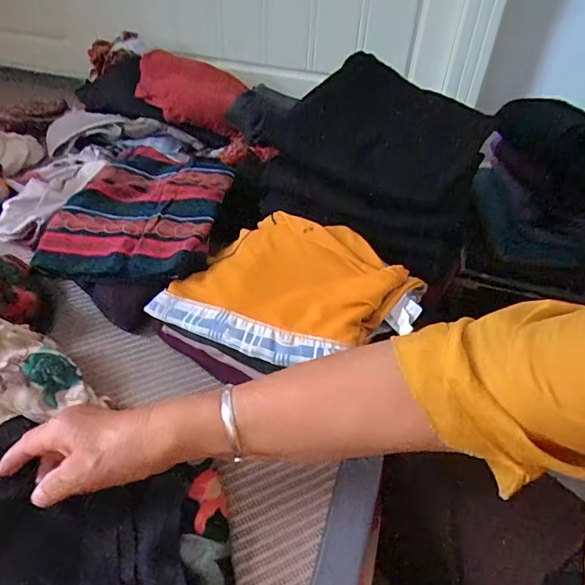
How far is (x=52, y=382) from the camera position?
0.461 metres

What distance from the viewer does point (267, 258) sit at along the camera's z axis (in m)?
0.565

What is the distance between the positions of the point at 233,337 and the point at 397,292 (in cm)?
18.0

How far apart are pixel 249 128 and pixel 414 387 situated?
0.671 metres

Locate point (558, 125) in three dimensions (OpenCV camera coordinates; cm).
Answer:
(42.1, -26.4, 73.4)

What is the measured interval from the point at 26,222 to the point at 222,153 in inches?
14.64

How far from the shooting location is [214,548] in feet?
1.227

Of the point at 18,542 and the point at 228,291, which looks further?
the point at 228,291

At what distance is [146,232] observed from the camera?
593 millimetres

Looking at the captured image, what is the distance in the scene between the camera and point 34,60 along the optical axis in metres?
1.112

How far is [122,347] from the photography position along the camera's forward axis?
554 millimetres

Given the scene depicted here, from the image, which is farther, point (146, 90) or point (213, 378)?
point (146, 90)

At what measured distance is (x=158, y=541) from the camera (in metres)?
0.372

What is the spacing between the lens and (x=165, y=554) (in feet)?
1.202

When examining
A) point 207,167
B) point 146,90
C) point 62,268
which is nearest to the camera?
point 62,268

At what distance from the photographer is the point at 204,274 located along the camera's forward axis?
57.1 cm

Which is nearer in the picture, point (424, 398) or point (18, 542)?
point (424, 398)

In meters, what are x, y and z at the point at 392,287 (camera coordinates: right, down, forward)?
(0.108, -0.005, 0.498)

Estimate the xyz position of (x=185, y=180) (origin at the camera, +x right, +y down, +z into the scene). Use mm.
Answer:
(-154, -162, 670)

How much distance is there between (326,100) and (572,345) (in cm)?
48.9

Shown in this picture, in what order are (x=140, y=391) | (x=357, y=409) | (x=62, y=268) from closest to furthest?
(x=357, y=409) → (x=140, y=391) → (x=62, y=268)

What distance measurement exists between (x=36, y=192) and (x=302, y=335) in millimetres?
517

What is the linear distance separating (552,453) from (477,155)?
0.543 metres
